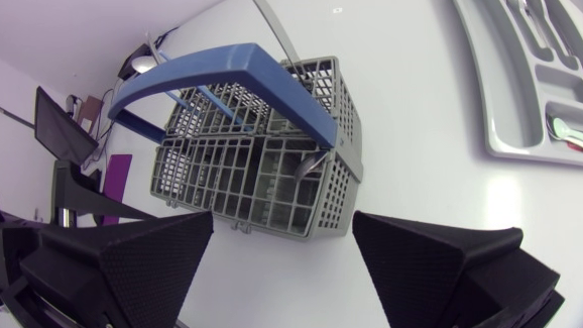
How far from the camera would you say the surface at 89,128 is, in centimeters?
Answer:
It's roughly 148.3 centimeters from the lens.
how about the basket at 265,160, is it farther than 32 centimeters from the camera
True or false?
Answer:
False
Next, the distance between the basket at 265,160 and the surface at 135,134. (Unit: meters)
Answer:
Just about 0.638 meters.
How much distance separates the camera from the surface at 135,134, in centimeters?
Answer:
It's about 59.9 centimeters away.
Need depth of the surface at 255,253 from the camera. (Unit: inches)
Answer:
Close to 11.5 inches.
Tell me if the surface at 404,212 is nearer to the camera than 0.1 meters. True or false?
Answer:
False
